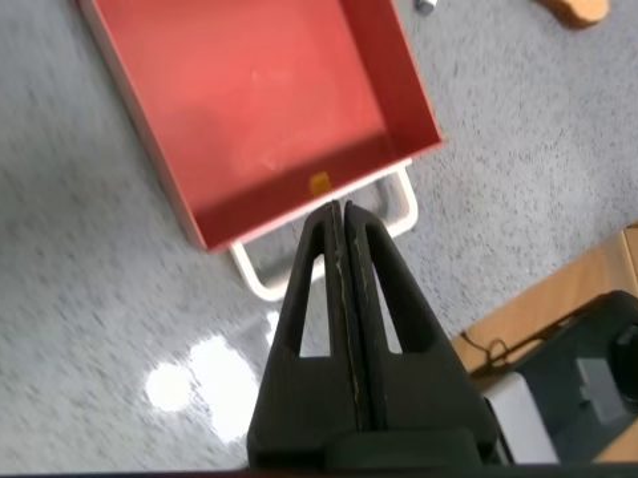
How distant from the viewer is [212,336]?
30.8 centimetres

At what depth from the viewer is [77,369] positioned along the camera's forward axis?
272 mm

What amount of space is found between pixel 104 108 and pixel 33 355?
16.5cm

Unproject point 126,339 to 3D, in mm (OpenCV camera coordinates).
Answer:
(-130, 68, 284)

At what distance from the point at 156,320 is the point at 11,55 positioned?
7.57 inches

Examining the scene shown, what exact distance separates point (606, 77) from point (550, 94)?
0.10 meters

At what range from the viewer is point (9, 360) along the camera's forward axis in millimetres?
256

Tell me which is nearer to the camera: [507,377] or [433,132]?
[433,132]

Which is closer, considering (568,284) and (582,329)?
(582,329)

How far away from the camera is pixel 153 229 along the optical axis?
0.29 meters

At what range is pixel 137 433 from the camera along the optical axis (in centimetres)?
28.6

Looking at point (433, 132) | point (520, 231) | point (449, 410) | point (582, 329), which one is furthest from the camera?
point (582, 329)

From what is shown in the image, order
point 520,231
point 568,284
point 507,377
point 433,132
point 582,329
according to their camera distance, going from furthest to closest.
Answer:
point 568,284
point 582,329
point 507,377
point 520,231
point 433,132

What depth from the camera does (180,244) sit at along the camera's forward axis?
0.30m

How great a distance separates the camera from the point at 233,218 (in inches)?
12.30

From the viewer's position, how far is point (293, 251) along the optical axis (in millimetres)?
335

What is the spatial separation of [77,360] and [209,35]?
0.24 m

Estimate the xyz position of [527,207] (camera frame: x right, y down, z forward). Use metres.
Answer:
(0.211, -0.032, 0.441)

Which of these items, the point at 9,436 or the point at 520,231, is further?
the point at 520,231

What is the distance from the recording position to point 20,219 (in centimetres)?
26.0

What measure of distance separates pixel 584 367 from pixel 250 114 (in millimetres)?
463

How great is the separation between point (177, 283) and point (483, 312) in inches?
11.19

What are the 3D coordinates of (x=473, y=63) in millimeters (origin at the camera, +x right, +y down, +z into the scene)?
(149, -170, 416)
